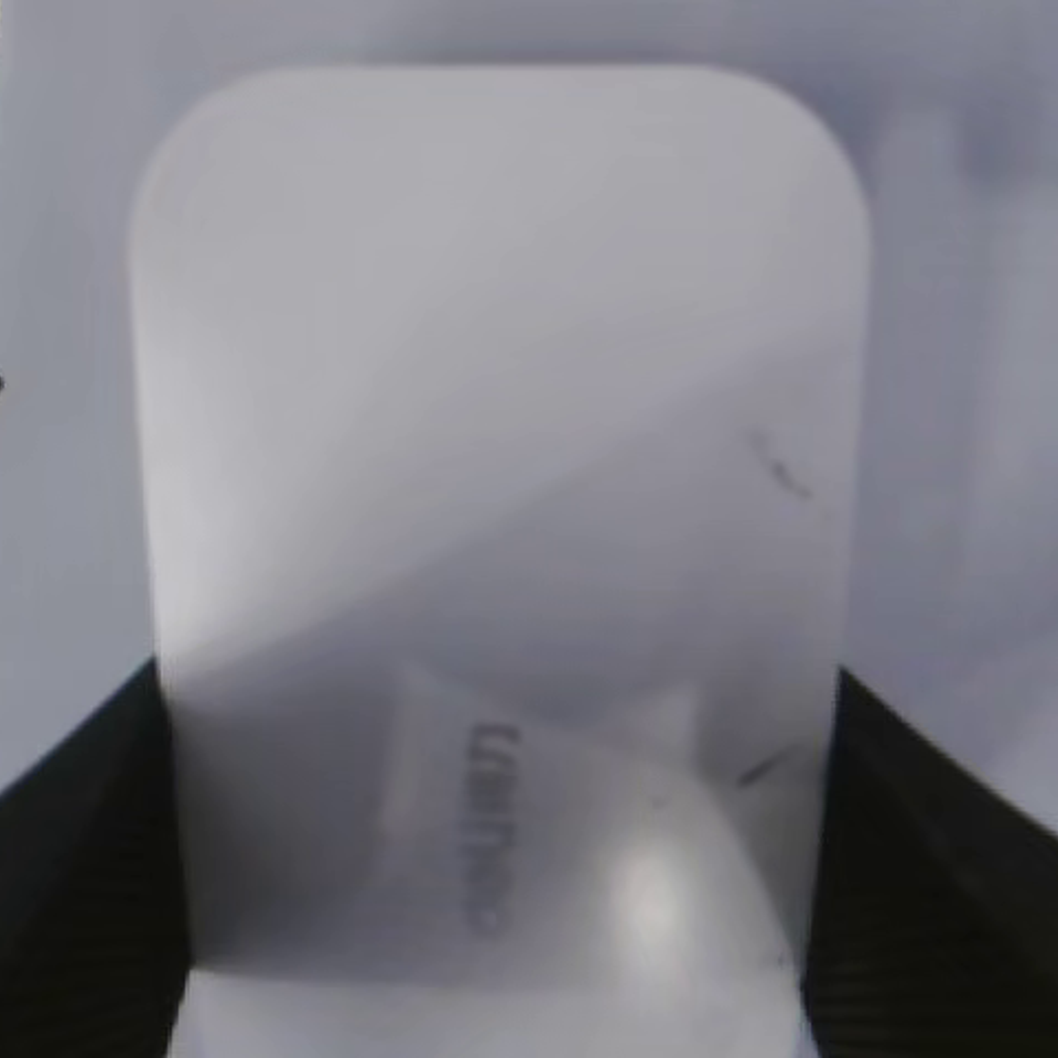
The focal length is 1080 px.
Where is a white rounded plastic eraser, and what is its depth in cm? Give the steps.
Pixel: (499, 340)
Opposite edges: (153, 562), (845, 562)
Size in the image = 845 - 153 = 692 px
True size ≈ 5.9 cm
Depth = focal length * true size / size in the image = 1080 * 5.9 / 692 = 9.2 cm
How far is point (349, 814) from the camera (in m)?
0.099
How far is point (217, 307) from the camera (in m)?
0.087
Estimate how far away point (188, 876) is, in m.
0.103
